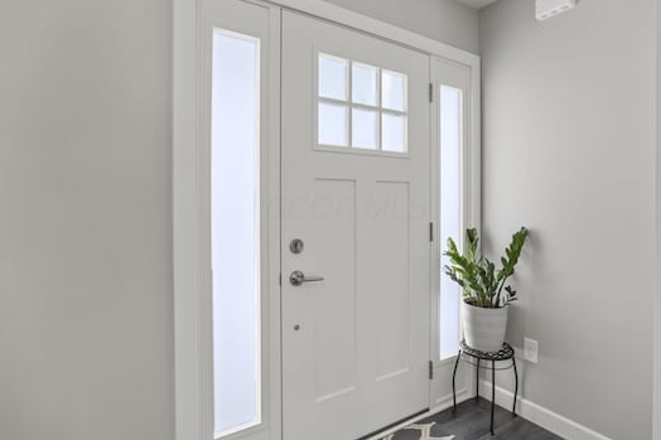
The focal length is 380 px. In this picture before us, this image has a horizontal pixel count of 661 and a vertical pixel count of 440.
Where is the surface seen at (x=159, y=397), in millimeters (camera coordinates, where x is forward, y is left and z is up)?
(1429, 612, -639)

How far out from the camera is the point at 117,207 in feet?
4.40

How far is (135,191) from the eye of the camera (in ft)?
4.49

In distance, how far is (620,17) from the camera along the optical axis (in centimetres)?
165

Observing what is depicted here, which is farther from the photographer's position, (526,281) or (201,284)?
(526,281)

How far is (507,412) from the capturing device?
2.17 meters

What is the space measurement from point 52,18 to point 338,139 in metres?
1.12

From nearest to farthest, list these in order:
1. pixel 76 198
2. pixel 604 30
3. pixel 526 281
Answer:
pixel 76 198 → pixel 604 30 → pixel 526 281

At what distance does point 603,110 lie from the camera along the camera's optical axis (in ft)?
5.68

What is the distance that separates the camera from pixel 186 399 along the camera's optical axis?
1.45m

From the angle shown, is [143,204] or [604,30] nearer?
[143,204]

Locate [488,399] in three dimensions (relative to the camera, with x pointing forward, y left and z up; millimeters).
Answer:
(2309, -959, -1077)

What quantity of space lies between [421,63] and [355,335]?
148cm

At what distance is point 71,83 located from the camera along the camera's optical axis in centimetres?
126

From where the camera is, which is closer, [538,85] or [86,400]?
[86,400]

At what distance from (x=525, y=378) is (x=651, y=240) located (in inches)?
39.0

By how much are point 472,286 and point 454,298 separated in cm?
27

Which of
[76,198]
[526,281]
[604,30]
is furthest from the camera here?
[526,281]

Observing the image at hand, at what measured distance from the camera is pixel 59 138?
1252 mm

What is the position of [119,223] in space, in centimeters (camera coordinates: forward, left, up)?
(135, 72, -1)

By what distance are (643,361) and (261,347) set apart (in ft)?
5.40

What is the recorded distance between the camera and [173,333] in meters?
1.44

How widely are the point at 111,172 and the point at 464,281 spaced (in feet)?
6.03
